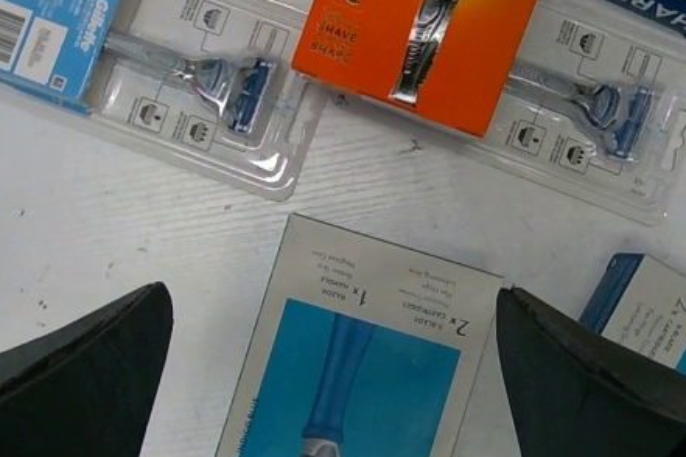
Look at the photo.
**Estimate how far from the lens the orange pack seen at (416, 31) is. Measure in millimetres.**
289

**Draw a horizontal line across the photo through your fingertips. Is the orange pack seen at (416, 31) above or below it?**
above

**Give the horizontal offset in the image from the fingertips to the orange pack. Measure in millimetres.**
right: 31

